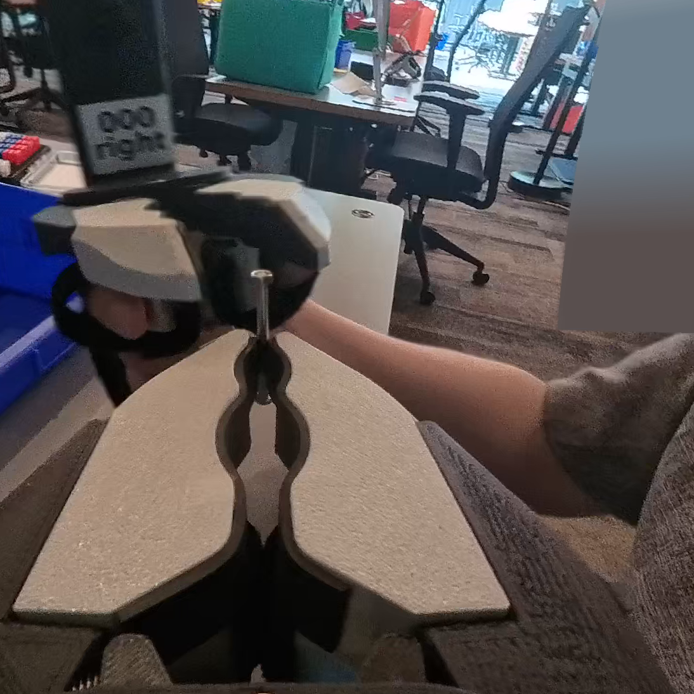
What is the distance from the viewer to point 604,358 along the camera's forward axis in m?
2.115

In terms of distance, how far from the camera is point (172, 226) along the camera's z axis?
0.126 metres

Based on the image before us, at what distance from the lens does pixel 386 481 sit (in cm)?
8.3

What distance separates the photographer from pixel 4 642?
5.3 cm

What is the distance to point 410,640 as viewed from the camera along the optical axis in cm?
6.2

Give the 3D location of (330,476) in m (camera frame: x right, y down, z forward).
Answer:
(-0.003, 0.021, 0.083)

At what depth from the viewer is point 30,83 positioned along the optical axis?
401.6cm

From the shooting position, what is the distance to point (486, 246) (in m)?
2.911

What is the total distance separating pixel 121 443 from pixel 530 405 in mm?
300

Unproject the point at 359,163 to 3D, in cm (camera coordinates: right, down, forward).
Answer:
(4.1, -105.4, 310.2)

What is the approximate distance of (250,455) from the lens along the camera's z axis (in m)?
0.361

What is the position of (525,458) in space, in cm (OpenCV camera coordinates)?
(10.7, 7.1, 33.6)

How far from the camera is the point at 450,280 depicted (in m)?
2.455

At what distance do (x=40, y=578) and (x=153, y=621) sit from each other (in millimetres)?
16

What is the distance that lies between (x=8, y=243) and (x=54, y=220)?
369 mm
